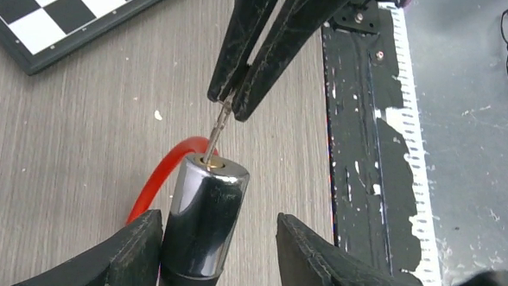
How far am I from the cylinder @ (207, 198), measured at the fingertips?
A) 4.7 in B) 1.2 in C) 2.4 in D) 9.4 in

B) 1.2 in

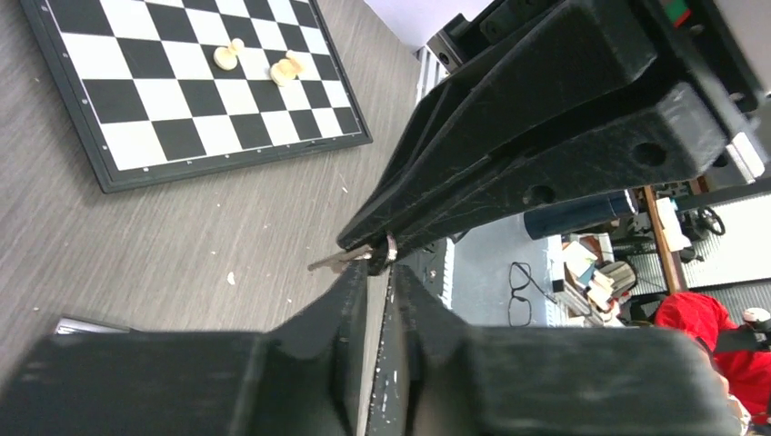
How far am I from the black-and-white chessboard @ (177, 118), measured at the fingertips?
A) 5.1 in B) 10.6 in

B) 10.6 in

